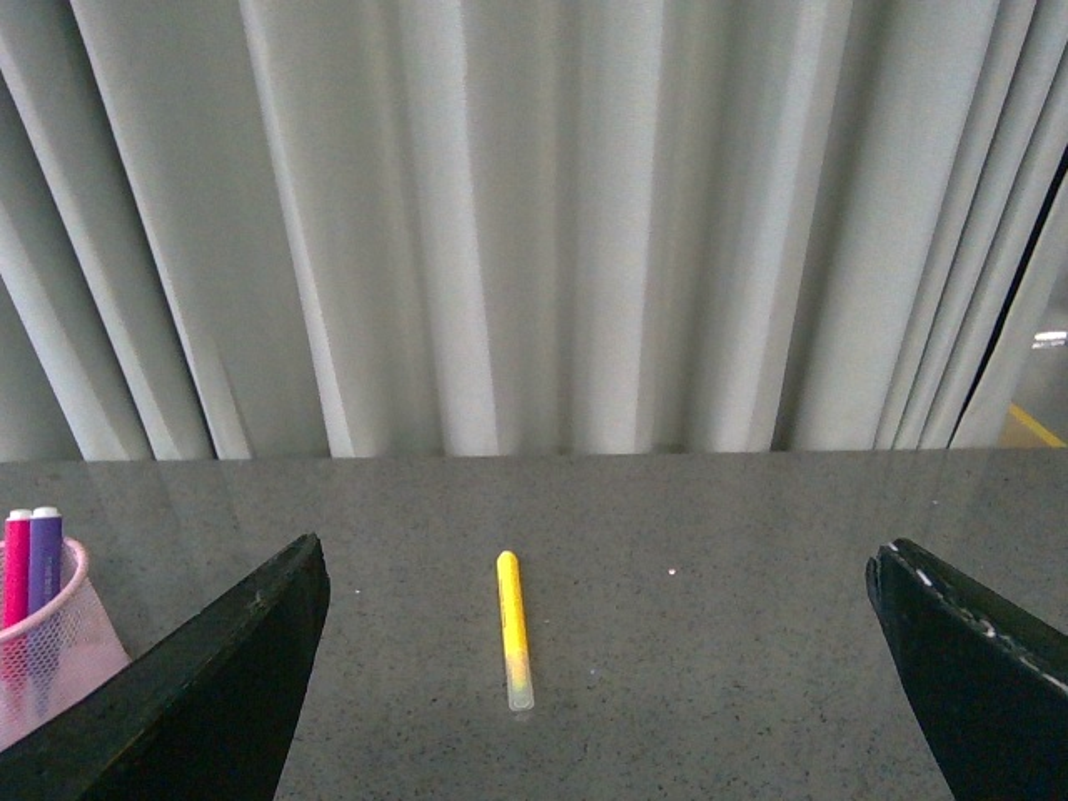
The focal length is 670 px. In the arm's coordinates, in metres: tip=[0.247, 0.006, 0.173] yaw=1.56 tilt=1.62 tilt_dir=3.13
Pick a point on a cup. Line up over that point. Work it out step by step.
Cup: pixel (50, 653)
Where the gripper would land: below the image
Offset right in the image ≈ -0.279 m
Offset up in the image ≈ 0.180 m
Image right, in the arm's axes = (cos(yaw), sin(yaw)) = (cos(1.56), sin(1.56)) = (0.011, 1.000)
Image up, in the arm's axes = (-sin(yaw), cos(yaw)) = (-1.000, 0.011)
Move = offset right * image right + offset up * image up = -0.279 * (0.011, 1.000) + 0.180 * (-1.000, 0.011) = (-0.183, -0.277) m
Goal = tip + move = (0.247, 0.006) + (-0.183, -0.277) = (0.064, -0.271) m
Distance to move = sqrt((-0.183)^2 + (-0.277)^2) = 0.332 m
Already lined up (within 0.02 m)? 0.332 >= 0.02, so no
